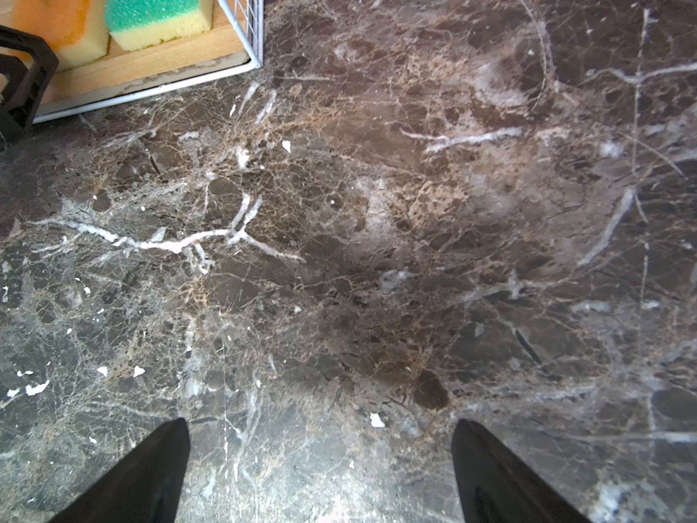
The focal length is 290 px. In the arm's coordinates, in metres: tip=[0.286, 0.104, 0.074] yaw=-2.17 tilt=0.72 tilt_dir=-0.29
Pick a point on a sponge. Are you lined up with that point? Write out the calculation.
Sponge: pixel (143, 22)
Going straight down, the gripper lands at: (346, 399)
Error right in the picture ≈ -0.122 m
Error up in the picture ≈ 0.218 m
Picture right, in the arm's axes = (cos(yaw), sin(yaw)) = (cos(-2.17), sin(-2.17)) = (-0.564, -0.826)
Picture up, in the arm's axes = (-sin(yaw), cos(yaw)) = (0.826, -0.564)
Move = error right · picture right + error up · picture up = -0.122 · (-0.564, -0.826) + 0.218 · (0.826, -0.564) = (0.249, -0.022) m
Target = tip + move = (0.286, 0.104) + (0.249, -0.022) = (0.535, 0.082) m
Distance to move = √(0.249² + (-0.022)²) = 0.250 m
Lined up (within 0.02 m)? 0.250 ≥ 0.02, so no
